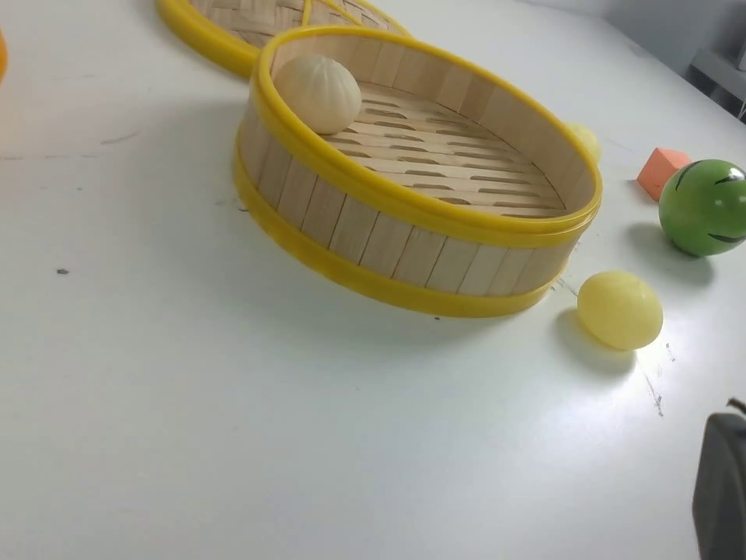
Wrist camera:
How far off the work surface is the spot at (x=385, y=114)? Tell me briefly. Relative to the work surface, the height of the spot at (x=385, y=114) is 0.029 m.
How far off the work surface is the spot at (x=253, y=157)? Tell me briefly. Relative to the work surface, the height of the spot at (x=253, y=157) is 0.027 m.
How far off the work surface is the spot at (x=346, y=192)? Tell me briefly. Measured up from the work surface, the spot at (x=346, y=192) is at 0.052 m.
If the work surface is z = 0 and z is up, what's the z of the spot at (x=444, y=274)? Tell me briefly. The spot at (x=444, y=274) is 0.027 m above the work surface.
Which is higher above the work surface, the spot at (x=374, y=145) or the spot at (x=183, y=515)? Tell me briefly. The one that's higher is the spot at (x=374, y=145).
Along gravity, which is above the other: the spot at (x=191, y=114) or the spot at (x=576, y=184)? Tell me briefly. Of the spot at (x=191, y=114) and the spot at (x=576, y=184), the spot at (x=576, y=184) is higher.
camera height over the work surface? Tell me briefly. The camera is 0.235 m above the work surface.
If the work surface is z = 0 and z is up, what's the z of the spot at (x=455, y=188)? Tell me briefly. Relative to the work surface, the height of the spot at (x=455, y=188) is 0.028 m.
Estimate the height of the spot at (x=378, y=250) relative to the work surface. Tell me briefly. The spot at (x=378, y=250) is 0.028 m above the work surface.
